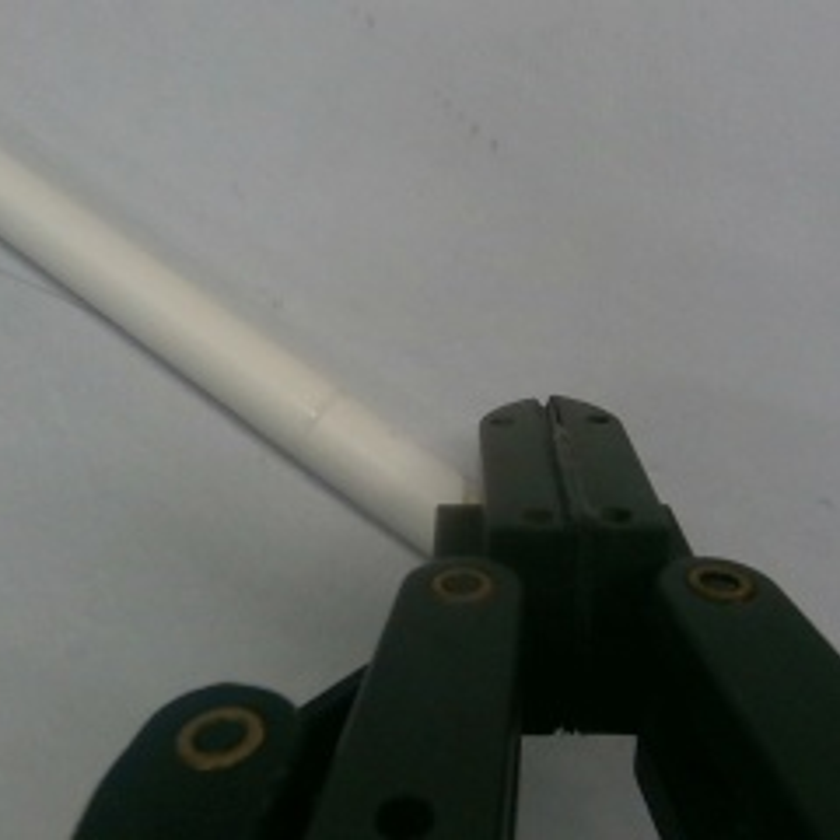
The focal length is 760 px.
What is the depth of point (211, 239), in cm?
13.4
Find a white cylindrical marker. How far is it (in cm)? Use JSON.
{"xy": [288, 400], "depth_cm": 11.5}
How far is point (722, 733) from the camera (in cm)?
5.8
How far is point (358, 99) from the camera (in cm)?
13.7
